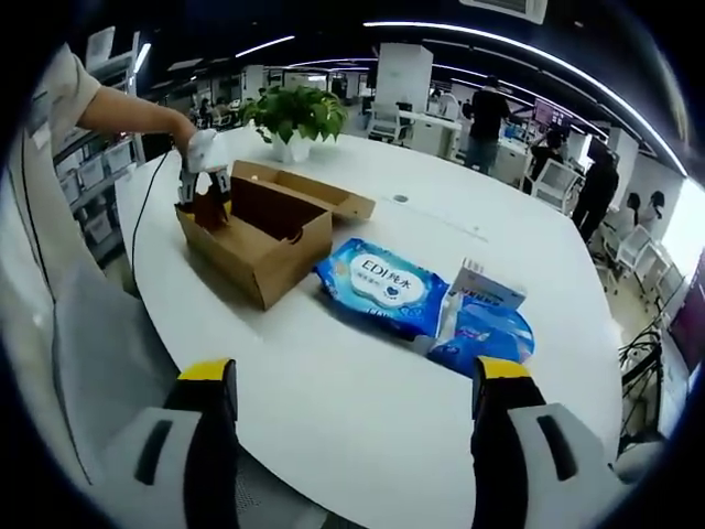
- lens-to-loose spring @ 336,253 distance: loose spring not visible
